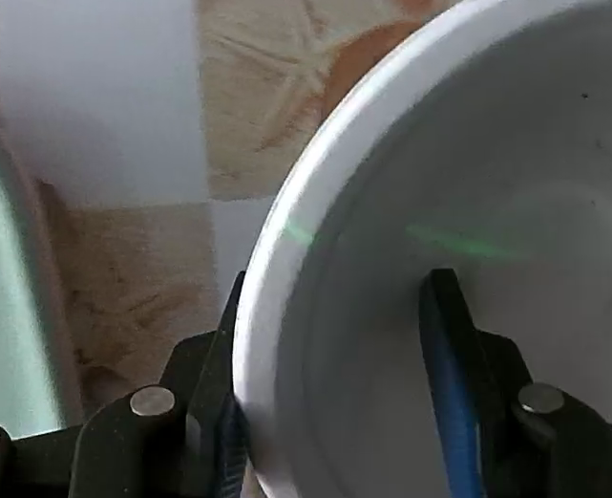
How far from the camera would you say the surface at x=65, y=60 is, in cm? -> 14.0 centimeters
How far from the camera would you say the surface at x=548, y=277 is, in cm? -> 13.6 centimeters
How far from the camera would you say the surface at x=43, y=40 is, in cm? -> 13.8 centimeters
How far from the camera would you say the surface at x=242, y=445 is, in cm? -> 9.7 centimeters
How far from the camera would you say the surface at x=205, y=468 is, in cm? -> 8.1 centimeters
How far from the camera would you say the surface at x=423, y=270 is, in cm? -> 12.7 centimeters
